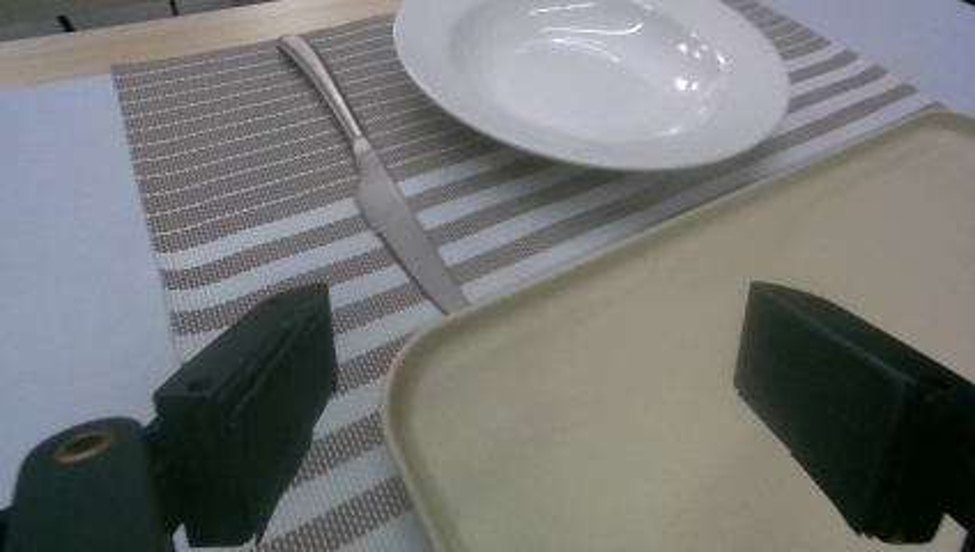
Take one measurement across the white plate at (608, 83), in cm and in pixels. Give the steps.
Real size ≈ 19.0 cm
Edge pixels: (417, 85), (787, 85)
Size in the image = 787 − 417 = 370 px
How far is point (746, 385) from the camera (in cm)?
9.0
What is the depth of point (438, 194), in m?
0.24
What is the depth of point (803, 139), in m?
0.29
